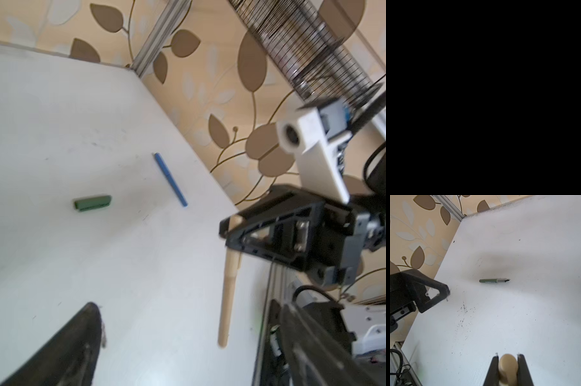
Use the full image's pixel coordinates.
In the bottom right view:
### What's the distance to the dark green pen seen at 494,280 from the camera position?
39.1 centimeters from the camera.

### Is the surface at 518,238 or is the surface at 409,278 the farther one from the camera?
The surface at 518,238 is the more distant one.

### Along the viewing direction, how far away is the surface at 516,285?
33.6 centimeters.

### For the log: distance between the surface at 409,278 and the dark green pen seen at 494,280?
Roughly 22.8 centimeters.

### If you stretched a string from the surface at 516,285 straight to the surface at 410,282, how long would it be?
The distance is about 23.5 centimeters.

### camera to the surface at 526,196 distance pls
It's 46.8 centimeters away.

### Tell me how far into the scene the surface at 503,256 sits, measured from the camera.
Estimated at 41.3 centimeters.

